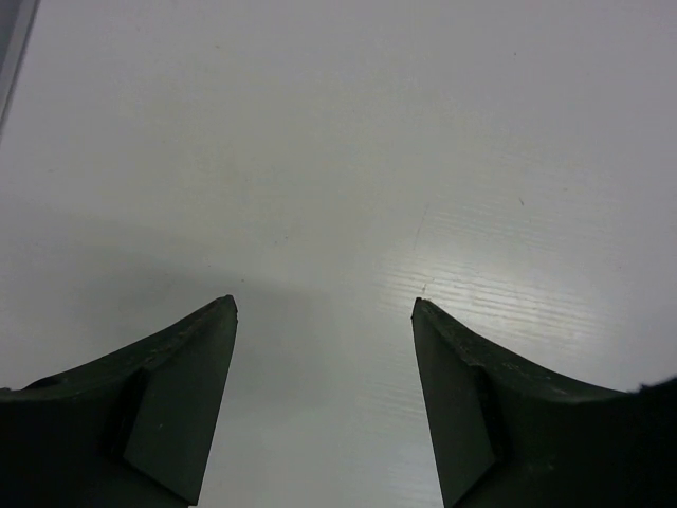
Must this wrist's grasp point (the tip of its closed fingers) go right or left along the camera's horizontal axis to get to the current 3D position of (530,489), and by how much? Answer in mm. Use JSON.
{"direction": "right", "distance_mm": 36}

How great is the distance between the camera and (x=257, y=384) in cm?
27.6

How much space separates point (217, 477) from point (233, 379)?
0.065 m

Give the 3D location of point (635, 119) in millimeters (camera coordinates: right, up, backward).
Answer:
(214, 99, -299)

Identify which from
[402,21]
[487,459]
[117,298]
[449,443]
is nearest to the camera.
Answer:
[487,459]

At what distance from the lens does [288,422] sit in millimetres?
275

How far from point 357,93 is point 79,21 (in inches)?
7.88

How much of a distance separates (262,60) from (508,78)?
0.579 feet

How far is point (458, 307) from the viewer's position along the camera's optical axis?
0.285 m

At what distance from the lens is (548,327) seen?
11.28 inches

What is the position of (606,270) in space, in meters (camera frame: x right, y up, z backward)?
(0.187, -0.011, -0.291)

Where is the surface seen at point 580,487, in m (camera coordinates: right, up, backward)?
(0.030, -0.030, -0.053)

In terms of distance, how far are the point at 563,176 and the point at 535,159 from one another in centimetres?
2.3

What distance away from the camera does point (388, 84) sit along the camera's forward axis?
0.293m

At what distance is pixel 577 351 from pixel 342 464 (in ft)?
0.587

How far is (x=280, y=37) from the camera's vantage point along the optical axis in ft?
0.959

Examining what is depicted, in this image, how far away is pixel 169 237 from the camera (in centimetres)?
28.0

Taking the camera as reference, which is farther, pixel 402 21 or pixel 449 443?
pixel 402 21

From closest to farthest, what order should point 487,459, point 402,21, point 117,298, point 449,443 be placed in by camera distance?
1. point 487,459
2. point 449,443
3. point 117,298
4. point 402,21

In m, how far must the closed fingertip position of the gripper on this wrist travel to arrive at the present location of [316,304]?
0.133

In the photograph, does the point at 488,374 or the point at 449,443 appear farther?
the point at 449,443

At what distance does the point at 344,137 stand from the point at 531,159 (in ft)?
0.441

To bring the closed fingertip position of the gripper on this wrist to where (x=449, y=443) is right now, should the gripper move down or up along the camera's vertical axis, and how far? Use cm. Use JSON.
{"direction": "down", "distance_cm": 2.9}

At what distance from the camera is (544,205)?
292 mm

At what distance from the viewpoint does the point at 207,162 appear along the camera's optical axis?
0.284 metres

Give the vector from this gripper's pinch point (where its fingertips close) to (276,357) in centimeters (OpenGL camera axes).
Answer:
(-3.7, -5.0, -12.9)
